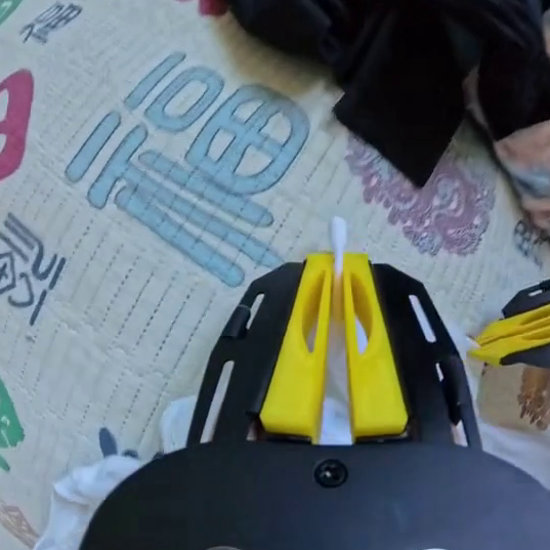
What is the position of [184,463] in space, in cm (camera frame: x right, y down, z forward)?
(-2.1, 4.0, 5.5)

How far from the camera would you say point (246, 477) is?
5.1cm

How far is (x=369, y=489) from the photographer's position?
44mm

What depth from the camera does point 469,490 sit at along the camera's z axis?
0.038m

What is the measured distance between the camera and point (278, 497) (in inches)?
1.84

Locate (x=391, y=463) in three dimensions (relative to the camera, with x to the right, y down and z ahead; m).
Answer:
(0.021, 0.038, 0.047)

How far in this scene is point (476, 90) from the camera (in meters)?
0.212

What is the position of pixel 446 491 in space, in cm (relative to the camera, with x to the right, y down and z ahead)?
(2.9, 4.3, 4.0)

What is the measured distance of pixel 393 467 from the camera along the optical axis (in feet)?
0.153

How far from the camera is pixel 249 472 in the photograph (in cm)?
5.2

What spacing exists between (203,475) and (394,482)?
0.125 ft

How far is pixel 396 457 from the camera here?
4.8cm

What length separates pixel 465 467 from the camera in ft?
0.138
